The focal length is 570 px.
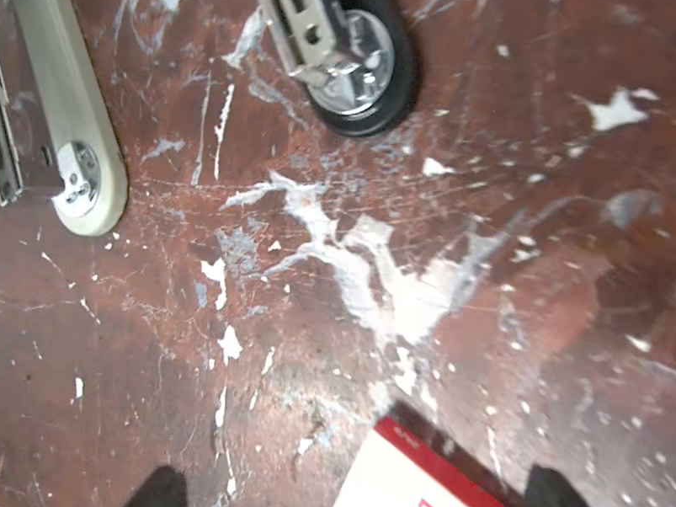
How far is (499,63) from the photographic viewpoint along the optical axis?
15.3 cm

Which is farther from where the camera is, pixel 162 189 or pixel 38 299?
pixel 38 299

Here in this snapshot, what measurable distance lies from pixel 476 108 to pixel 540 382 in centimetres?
7.2

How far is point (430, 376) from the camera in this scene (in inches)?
6.84

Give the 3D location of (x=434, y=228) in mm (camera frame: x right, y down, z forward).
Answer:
(28, -8, 168)

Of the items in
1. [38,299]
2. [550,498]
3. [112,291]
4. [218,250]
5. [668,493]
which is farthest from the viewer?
[38,299]

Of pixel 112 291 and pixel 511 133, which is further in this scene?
pixel 112 291

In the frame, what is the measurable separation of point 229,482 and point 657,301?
0.497 feet

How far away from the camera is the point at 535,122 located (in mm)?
150

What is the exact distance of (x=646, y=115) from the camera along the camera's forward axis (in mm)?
138

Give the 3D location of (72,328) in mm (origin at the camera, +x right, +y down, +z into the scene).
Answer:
(-111, 27, 248)

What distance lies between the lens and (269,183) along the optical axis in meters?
0.193

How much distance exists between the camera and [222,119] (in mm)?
200

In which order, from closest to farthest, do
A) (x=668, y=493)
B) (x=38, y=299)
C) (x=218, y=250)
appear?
1. (x=668, y=493)
2. (x=218, y=250)
3. (x=38, y=299)

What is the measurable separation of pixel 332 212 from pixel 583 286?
7.7 cm

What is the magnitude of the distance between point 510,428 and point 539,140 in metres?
0.075

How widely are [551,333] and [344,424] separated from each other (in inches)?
2.81

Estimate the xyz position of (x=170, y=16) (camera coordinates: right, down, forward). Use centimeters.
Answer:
(-6.3, -8.4, 20.6)

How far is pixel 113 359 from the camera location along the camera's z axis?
23.7 centimetres

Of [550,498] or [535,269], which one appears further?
[535,269]

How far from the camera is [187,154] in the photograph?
0.686 ft

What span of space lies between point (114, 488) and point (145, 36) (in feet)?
0.551

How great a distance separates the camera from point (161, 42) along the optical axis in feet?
0.688
